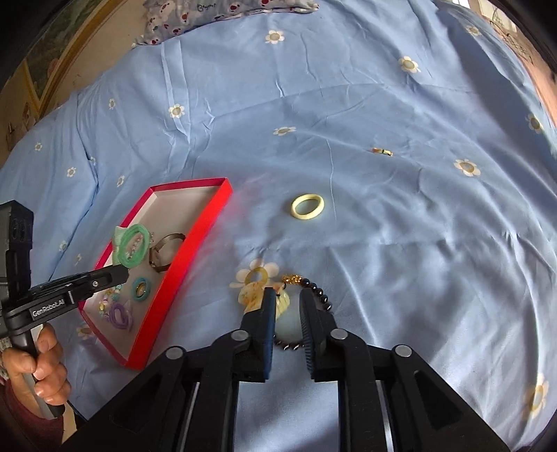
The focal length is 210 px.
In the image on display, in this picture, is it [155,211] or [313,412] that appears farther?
[155,211]

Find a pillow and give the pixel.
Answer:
(208, 10)

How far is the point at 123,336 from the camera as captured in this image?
200 mm

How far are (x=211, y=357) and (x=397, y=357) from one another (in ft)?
0.217

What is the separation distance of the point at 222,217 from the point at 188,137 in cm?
36.1

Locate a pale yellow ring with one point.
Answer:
(308,206)

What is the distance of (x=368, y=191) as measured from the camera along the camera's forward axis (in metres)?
0.231

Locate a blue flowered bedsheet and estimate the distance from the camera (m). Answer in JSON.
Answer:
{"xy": [383, 104], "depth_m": 0.332}

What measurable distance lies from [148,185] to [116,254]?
0.409 metres

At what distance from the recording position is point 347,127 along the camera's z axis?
335 mm

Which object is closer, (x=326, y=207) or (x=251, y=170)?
(x=326, y=207)

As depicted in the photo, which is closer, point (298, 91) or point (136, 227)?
point (136, 227)

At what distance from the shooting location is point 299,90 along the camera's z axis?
1.306 ft

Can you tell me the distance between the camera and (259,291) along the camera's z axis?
0.196 meters

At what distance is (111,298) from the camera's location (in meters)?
0.249

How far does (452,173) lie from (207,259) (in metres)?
0.333

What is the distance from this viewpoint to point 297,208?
25.0 cm

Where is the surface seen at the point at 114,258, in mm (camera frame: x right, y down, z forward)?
(-167, 20, 162)

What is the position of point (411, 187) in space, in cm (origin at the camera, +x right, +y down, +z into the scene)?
(15.0, -6.0, 21.3)

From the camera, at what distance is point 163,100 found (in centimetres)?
44.2
